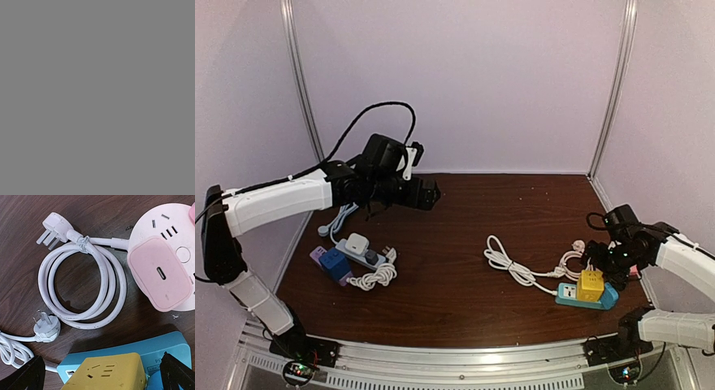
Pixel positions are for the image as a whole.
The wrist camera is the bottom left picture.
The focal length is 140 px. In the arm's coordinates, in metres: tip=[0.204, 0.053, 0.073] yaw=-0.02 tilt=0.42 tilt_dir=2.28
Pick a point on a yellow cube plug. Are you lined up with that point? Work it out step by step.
Yellow cube plug: pixel (107, 374)
Going straight down, the gripper lands at: (118, 332)
Error right in the picture ≈ 0.003 m
Error up in the picture ≈ -0.008 m
Picture right, in the arm's axes = (cos(yaw), sin(yaw)) = (cos(-0.02), sin(-0.02)) = (1.000, -0.020)
Picture up, in the arm's axes = (-sin(yaw), cos(yaw)) = (0.020, 1.000)
Move = error right · picture right + error up · picture up = 0.003 · (1.000, -0.020) + (-0.008) · (0.020, 1.000) = (0.003, -0.008) m
Target = tip + move = (0.204, 0.053) + (0.003, -0.008) = (0.207, 0.045) m
Length of the move = √(0.003² + (-0.008)²) = 0.009 m
Lined up (within 0.02 m)? 0.009 < 0.02, so yes
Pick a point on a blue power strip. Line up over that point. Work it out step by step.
Blue power strip: pixel (163, 347)
Going straight down, the gripper lands at: (118, 332)
Error right in the picture ≈ 0.049 m
Error up in the picture ≈ -0.001 m
Picture right, in the arm's axes = (cos(yaw), sin(yaw)) = (cos(-0.02), sin(-0.02)) = (1.000, -0.020)
Picture up, in the arm's axes = (-sin(yaw), cos(yaw)) = (0.020, 1.000)
Move = error right · picture right + error up · picture up = 0.049 · (1.000, -0.020) + (-0.001) · (0.020, 1.000) = (0.049, -0.002) m
Target = tip + move = (0.204, 0.053) + (0.049, -0.002) = (0.253, 0.051) m
Length of the move = √(0.049² + (-0.002)²) = 0.049 m
Lined up before moving (within 0.02 m)? 0.049 ≥ 0.02, so no
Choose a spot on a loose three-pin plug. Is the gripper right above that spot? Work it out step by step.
Loose three-pin plug: pixel (52, 228)
Going straight down, the gripper lands at: (118, 332)
Error right in the picture ≈ -0.061 m
Error up in the picture ≈ 0.117 m
Picture right, in the arm's axes = (cos(yaw), sin(yaw)) = (cos(-0.02), sin(-0.02)) = (1.000, -0.020)
Picture up, in the arm's axes = (-sin(yaw), cos(yaw)) = (0.020, 1.000)
Move = error right · picture right + error up · picture up = -0.061 · (1.000, -0.020) + 0.117 · (0.020, 1.000) = (-0.059, 0.118) m
Target = tip + move = (0.204, 0.053) + (-0.059, 0.118) = (0.145, 0.171) m
Length of the move = √((-0.059)² + 0.118²) = 0.132 m
Lined up (within 0.02 m)? 0.132 ≥ 0.02, so no
